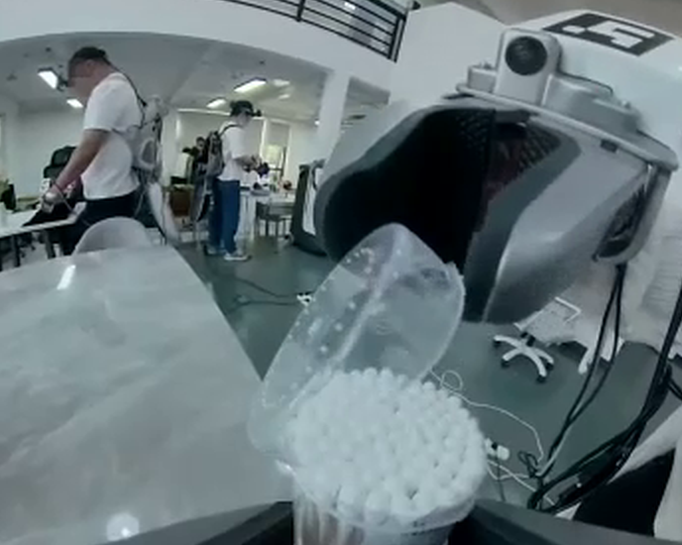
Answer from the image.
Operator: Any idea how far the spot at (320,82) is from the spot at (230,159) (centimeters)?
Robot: I get 265.4cm.
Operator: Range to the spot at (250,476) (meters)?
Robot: Estimated at 0.263m.
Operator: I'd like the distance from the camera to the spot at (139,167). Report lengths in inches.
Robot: It's 56.5in away.
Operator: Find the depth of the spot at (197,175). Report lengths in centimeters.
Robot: Somewhere near 288.5cm.
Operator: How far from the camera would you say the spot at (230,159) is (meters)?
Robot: Estimated at 2.799m.
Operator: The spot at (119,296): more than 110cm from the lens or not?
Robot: Nope.
